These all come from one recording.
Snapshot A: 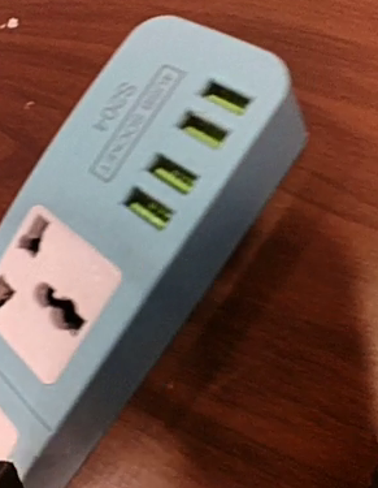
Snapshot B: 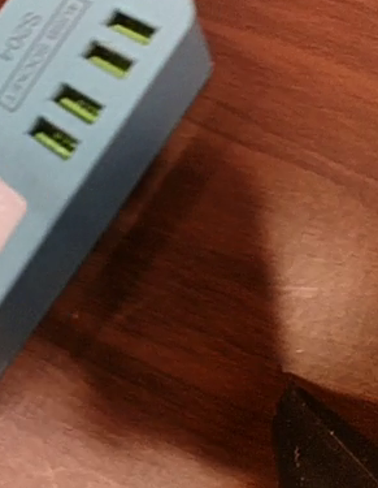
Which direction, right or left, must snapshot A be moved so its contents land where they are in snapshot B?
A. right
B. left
B
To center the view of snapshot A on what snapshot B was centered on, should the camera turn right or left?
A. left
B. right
B
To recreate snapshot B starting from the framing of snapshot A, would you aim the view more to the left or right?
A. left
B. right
B
